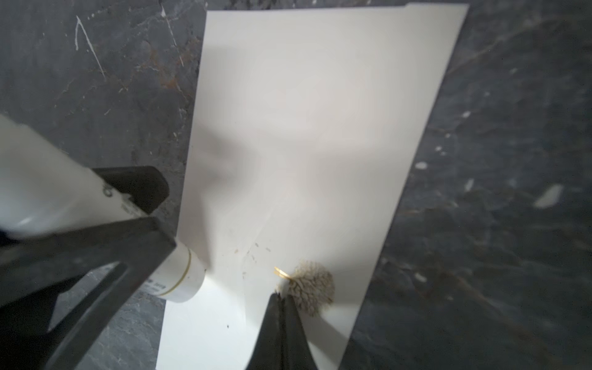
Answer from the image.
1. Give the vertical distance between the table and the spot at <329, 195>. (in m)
0.000
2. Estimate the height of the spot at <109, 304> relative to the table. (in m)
0.050
